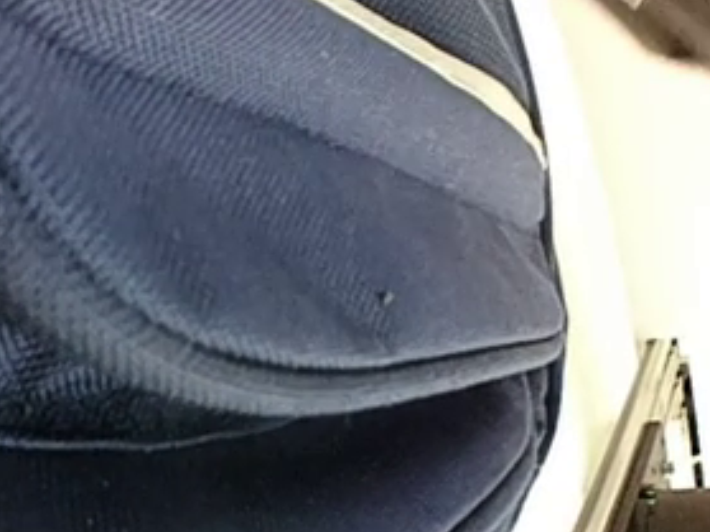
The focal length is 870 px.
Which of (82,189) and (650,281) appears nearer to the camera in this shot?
(82,189)

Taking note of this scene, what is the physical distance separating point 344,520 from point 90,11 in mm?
75

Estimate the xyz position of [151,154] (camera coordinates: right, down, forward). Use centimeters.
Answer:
(-2.1, -1.2, 9.1)

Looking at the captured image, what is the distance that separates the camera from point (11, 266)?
0.074 meters

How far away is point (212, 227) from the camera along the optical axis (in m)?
0.097

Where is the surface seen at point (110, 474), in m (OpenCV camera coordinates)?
(-0.028, 0.024, 0.094)

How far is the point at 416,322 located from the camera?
127 millimetres

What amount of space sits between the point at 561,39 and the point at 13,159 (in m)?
0.564

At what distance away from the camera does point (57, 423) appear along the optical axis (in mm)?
89

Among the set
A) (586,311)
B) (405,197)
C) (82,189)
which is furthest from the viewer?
(586,311)

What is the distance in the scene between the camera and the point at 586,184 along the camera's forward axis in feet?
1.894

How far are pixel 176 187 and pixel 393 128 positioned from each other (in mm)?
51

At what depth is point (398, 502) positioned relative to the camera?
0.127m

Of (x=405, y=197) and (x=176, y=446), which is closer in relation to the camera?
(x=176, y=446)

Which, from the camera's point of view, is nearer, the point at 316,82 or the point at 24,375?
the point at 24,375

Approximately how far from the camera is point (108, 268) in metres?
0.080

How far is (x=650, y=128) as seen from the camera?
0.602 metres

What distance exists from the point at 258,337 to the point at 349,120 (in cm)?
4.2

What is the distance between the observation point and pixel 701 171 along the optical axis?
1.959 feet

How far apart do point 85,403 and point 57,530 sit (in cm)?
1.5

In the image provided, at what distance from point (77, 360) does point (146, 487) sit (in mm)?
21

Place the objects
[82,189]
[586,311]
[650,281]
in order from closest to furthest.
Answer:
[82,189]
[586,311]
[650,281]

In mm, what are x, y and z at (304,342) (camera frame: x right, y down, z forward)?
(-6, 9, 104)
